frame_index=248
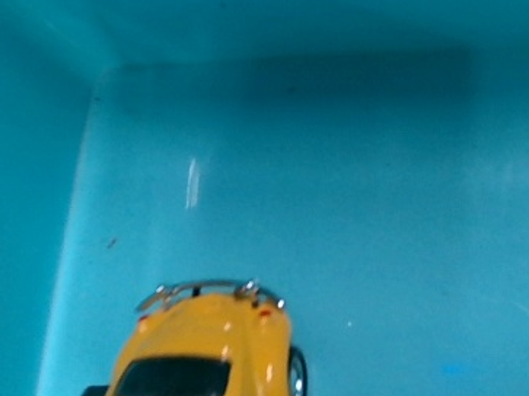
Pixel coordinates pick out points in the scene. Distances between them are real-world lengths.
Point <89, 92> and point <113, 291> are 6.4 cm apart.
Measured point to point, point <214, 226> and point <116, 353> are 4.7 cm apart.
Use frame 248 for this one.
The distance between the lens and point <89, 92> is 18.2 cm.
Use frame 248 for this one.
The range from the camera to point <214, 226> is 16.7 cm.
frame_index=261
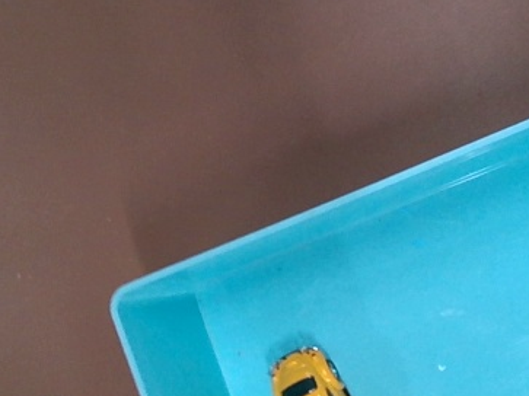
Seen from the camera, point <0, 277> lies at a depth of 46.8 cm.
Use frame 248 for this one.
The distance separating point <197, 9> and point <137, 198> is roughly 6.1 cm.
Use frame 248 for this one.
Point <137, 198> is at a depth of 17.7 cm.
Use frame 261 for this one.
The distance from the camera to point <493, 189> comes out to 36.8 cm.
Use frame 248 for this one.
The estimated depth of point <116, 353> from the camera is 16.6 cm.
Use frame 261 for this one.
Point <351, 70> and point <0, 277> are 32.9 cm apart.
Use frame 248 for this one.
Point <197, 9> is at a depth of 15.3 cm.
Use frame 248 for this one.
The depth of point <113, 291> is 17.2 cm.
